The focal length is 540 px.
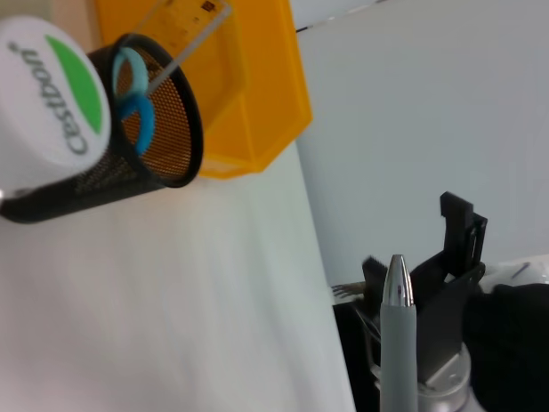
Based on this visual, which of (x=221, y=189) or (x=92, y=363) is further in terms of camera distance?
(x=221, y=189)

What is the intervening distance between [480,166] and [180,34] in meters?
0.584

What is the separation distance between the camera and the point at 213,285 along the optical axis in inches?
19.79

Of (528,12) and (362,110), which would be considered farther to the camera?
(362,110)

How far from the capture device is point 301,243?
2.445ft

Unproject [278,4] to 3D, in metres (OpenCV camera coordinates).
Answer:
(0.003, -0.185, 0.499)

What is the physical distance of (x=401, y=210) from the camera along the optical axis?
0.814 meters

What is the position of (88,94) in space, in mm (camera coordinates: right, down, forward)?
(-38, -23, 112)

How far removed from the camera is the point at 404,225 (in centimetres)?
81.6

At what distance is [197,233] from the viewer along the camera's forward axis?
0.498 metres

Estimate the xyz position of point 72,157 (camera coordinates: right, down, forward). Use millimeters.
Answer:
(-39, -9, 105)

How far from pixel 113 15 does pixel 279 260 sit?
13.68 inches

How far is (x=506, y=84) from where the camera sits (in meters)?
0.733

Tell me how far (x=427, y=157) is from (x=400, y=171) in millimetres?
42

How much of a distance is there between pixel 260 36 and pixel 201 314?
259mm

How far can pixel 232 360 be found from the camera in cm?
50.5

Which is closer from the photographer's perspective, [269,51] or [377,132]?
[269,51]

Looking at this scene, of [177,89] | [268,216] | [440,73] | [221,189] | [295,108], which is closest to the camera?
[177,89]

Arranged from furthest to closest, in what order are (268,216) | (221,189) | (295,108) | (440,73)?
1. (440,73)
2. (268,216)
3. (221,189)
4. (295,108)

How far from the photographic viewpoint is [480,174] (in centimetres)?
76.6

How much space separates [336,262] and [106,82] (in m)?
0.650

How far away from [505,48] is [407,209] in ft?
0.827

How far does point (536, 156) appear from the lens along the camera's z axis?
736mm
